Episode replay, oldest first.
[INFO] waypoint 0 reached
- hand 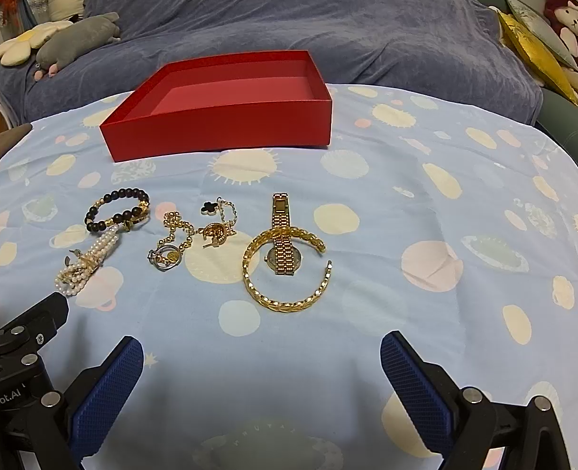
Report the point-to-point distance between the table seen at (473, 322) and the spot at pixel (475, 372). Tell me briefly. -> Around 3.5 centimeters, point to point.
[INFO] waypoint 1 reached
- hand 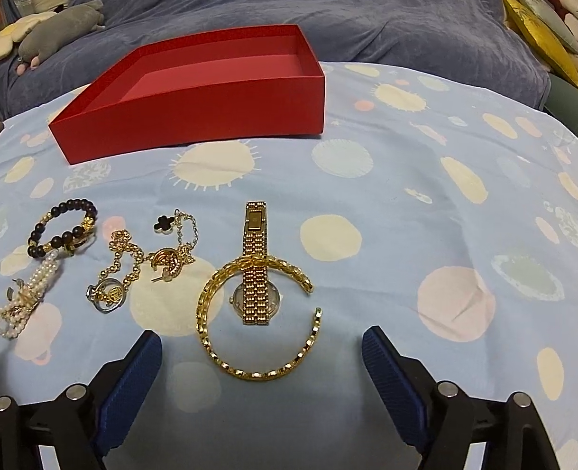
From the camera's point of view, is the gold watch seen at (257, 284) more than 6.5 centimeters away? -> yes
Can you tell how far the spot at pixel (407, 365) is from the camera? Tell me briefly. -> Roughly 8.3 centimeters from the viewpoint.
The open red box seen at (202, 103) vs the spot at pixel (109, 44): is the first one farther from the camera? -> no
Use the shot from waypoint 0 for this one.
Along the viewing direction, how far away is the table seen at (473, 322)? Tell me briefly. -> About 15.9 centimeters.
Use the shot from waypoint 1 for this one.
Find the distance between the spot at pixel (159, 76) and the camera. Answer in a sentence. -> That's 34.0 centimeters.
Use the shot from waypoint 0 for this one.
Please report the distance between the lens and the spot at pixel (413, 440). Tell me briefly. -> Estimated at 11.5 centimeters.
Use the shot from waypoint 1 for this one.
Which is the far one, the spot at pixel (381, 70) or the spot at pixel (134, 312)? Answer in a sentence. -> That would be the spot at pixel (381, 70).
